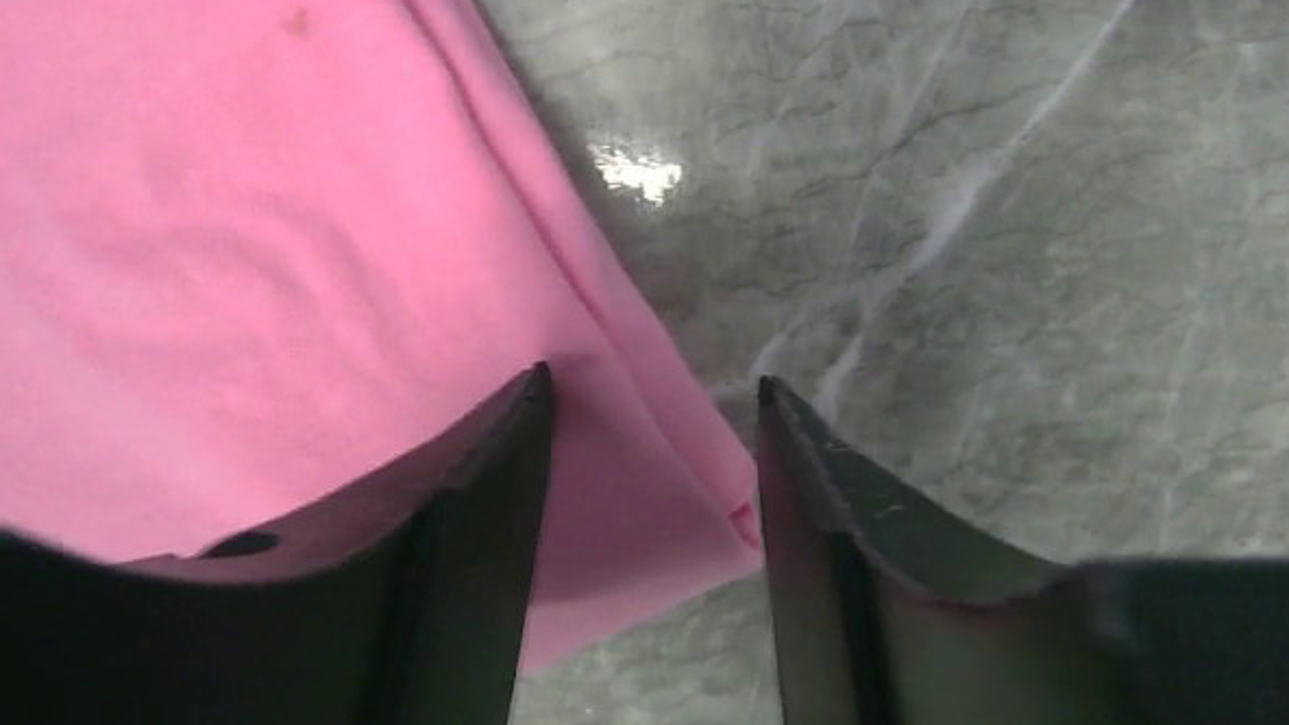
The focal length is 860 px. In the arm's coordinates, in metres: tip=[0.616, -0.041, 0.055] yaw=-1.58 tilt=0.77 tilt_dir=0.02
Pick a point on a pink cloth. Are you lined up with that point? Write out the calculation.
Pink cloth: pixel (290, 220)
Going straight down, the gripper lands at: (658, 373)
Offset right in the picture ≈ -0.072 m
Offset up in the picture ≈ 0.027 m
Picture right, in the arm's axes = (cos(yaw), sin(yaw)) = (cos(-1.58), sin(-1.58)) = (-0.009, -1.000)
Picture up, in the arm's axes = (-sin(yaw), cos(yaw)) = (1.000, -0.009)
Move = offset right · picture right + offset up · picture up = -0.072 · (-0.009, -1.000) + 0.027 · (1.000, -0.009) = (0.028, 0.072) m
Goal = tip + move = (0.616, -0.041) + (0.028, 0.072) = (0.644, 0.031) m
Length of the move = √(0.028² + 0.072²) = 0.077 m
Lined up (within 0.02 m)? 0.077 ≥ 0.02, so no
